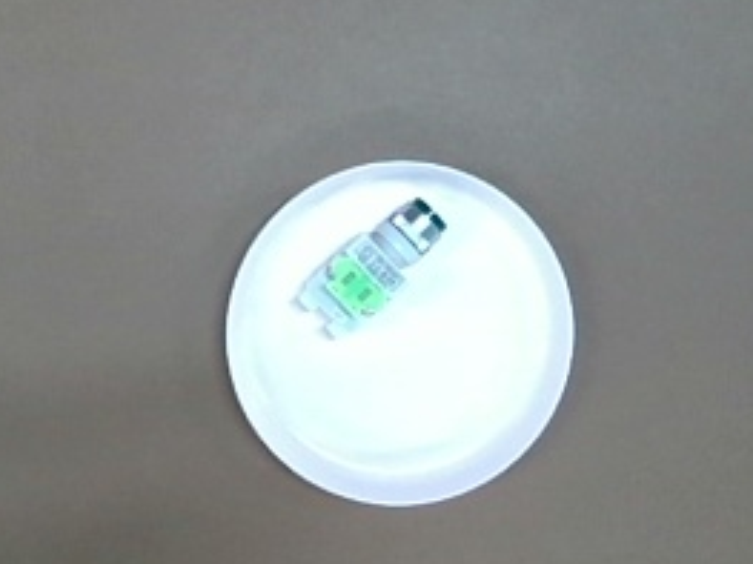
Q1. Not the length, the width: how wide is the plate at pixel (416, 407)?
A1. I'd put it at 18.4 cm.

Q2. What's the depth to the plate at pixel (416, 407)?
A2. 60.5 cm or so.

